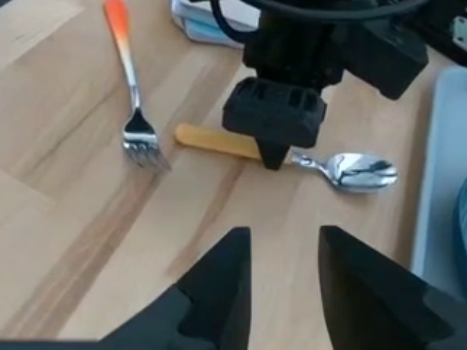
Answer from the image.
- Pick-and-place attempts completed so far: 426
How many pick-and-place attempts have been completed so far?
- So far, 426 pick-and-place attempts have been completed.
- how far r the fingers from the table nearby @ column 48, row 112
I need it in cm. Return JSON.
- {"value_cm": 25.8}
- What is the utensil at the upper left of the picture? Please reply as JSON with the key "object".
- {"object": "fork"}
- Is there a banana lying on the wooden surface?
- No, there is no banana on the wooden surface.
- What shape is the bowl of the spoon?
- Oval
